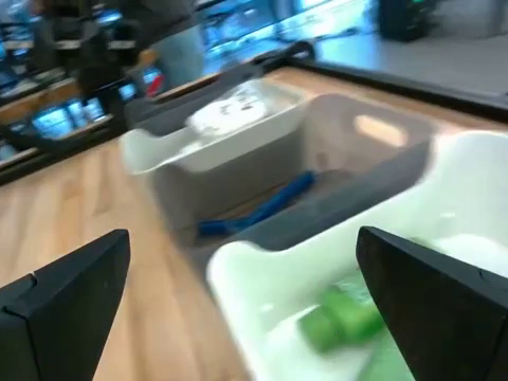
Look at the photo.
Question: Horizontally speaking, is the white bin at (479, 210) right of the tool tip? (Y/N)
Answer: Y

Question: How far does the hand need to go straight ahead to be even with the white bin at (479, 210) (mm)? Use a full sentence.
Answer: Counting only the direction the gripper points, the white bin at (479, 210) is ahead of the jaw tips by 118 millimeters.

